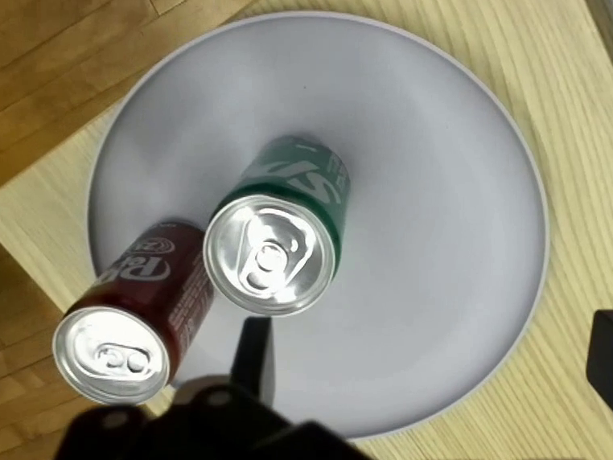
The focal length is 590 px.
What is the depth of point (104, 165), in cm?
32.8
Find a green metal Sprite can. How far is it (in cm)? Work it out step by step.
Pixel: (271, 249)
Endpoints: (232, 189), (337, 267)
Size in the image = √((337 - 232)² + (267 - 189)²) = 131 px
Actual size ≈ 5.2 cm
Depth = focal length · actual size / size in the image = 590 · 5.2 / 131 = 23.4 cm
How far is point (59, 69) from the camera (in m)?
1.038
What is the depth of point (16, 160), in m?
1.118
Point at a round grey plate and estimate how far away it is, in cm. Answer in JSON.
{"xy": [414, 326], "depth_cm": 36.5}
